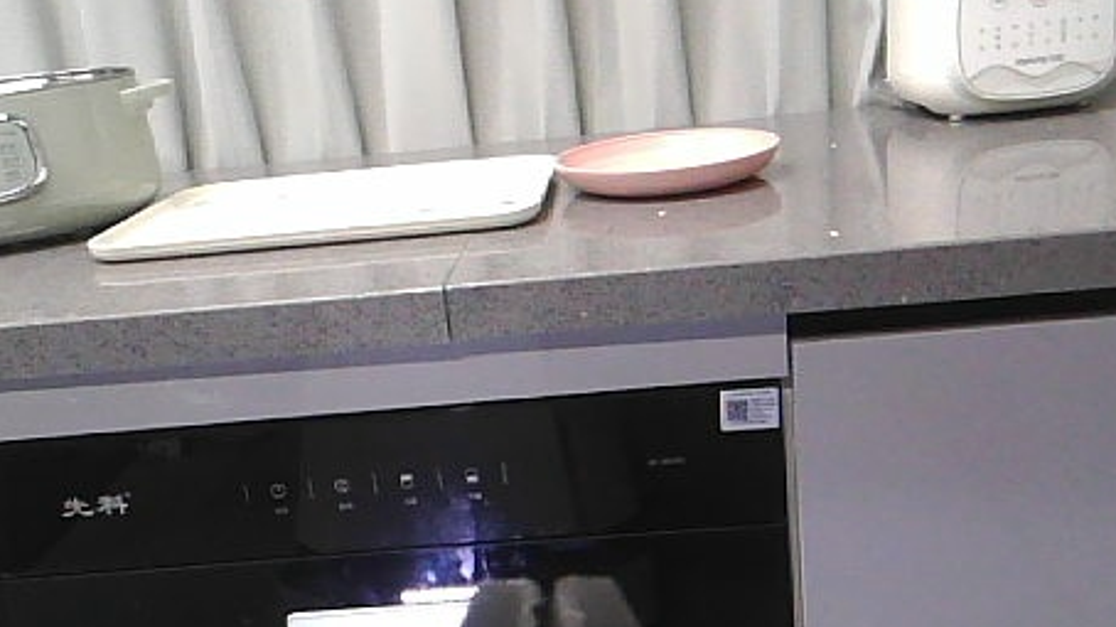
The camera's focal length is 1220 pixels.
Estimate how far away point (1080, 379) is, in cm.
81.8
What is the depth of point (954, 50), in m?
1.164
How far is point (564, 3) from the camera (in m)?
1.370
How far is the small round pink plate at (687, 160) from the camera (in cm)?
102.5
